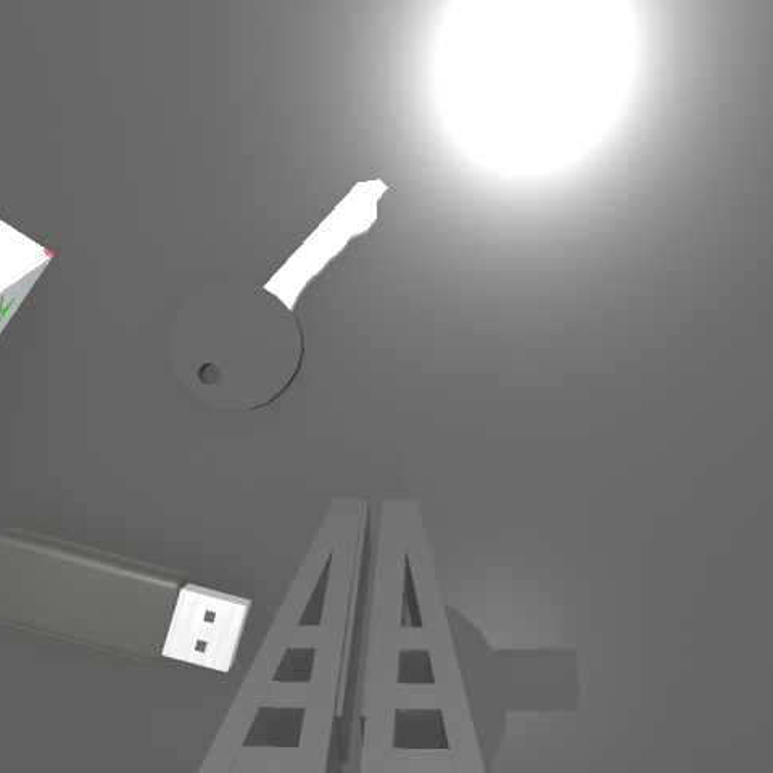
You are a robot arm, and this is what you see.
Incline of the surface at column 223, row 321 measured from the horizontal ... 0°
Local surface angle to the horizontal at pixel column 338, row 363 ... 0°
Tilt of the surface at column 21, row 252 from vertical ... 50°
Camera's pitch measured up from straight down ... 2°
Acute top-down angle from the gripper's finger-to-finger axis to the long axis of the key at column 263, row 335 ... 58°
